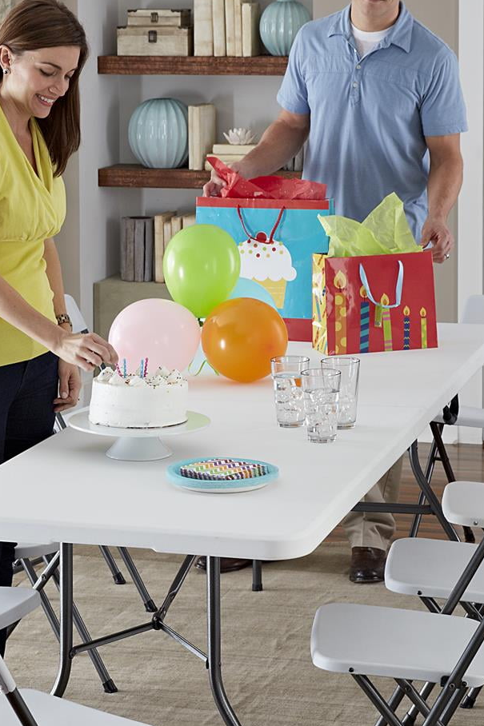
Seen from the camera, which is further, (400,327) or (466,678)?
(400,327)

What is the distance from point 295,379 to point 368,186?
64.1 inches

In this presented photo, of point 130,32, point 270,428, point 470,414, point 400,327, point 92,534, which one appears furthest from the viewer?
point 130,32

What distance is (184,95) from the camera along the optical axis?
7510 millimetres

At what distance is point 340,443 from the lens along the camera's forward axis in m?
3.37

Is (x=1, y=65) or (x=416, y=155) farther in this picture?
(x=416, y=155)

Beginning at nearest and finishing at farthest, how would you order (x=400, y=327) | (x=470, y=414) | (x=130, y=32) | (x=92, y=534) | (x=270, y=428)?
(x=92, y=534) < (x=270, y=428) < (x=400, y=327) < (x=470, y=414) < (x=130, y=32)

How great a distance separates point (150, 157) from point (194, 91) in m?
0.40

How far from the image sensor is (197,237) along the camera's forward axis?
399 centimetres

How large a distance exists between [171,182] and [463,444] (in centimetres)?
160

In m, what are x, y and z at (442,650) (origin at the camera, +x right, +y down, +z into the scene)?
(0.37, 0.53, 3.25)

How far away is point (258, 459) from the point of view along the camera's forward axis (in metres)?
3.25

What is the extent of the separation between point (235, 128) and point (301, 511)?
4.68 m

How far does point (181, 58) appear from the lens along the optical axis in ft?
23.5

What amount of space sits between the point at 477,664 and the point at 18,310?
1123 mm

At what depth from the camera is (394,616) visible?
11.2ft

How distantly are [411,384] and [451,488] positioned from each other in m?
0.45

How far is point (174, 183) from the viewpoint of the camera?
7187 millimetres

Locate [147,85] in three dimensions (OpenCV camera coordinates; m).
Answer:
(-0.41, -1.20, 7.64)

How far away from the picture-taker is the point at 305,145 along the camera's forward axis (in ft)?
20.8

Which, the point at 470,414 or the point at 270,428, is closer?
the point at 270,428

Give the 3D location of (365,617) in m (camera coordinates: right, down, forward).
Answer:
(0.24, 0.49, 3.39)

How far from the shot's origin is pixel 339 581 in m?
5.08
